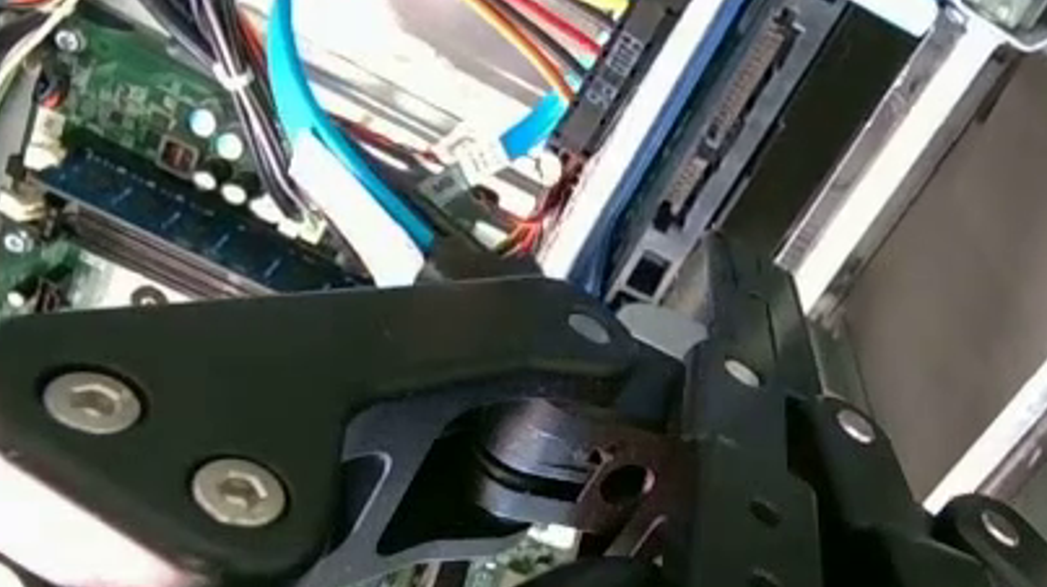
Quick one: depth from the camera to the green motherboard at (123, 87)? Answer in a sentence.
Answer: It's roughly 30.3 cm from the lens.
